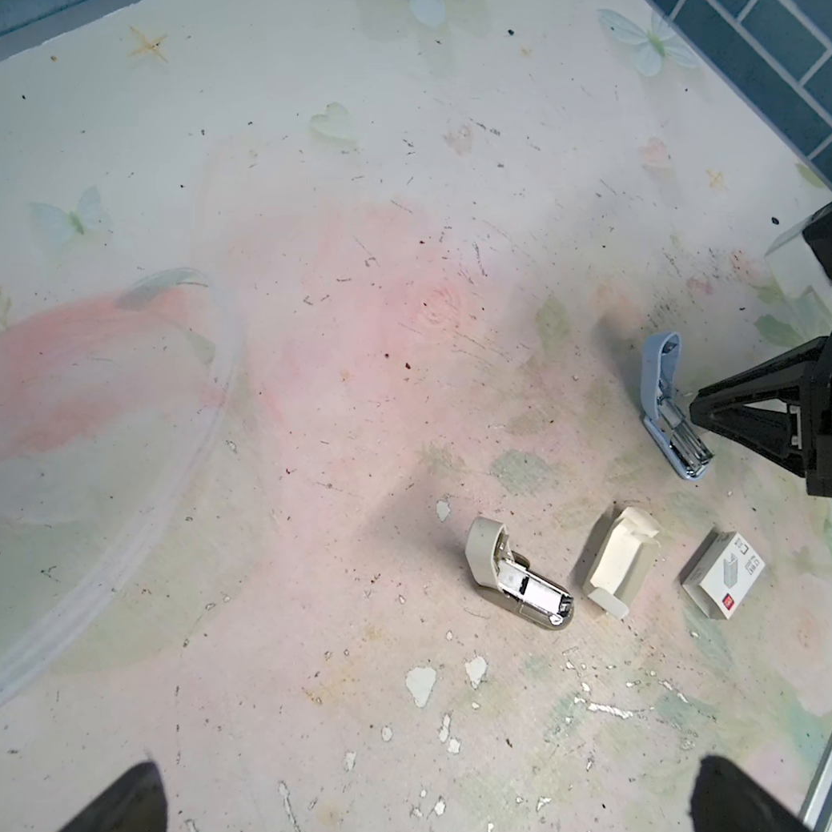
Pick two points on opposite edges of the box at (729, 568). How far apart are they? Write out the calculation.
Actual size ≈ 5.8 cm
Edge pixels: (700, 607), (749, 543)
Size in pixels = √((749 − 700)² + (607 − 543)²) = 81 px
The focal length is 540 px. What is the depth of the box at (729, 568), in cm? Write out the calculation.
Distance from the camera = focal length × actual size / size in pixels = 540 × 5.8 / 81 = 38.7 cm
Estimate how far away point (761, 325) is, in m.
0.475
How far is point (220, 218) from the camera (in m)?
0.366
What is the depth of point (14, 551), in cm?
28.3
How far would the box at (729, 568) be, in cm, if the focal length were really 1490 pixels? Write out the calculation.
Distance from the camera = focal length × actual size / size in pixels = 1490 × 5.8 / 81 = 106.7 cm
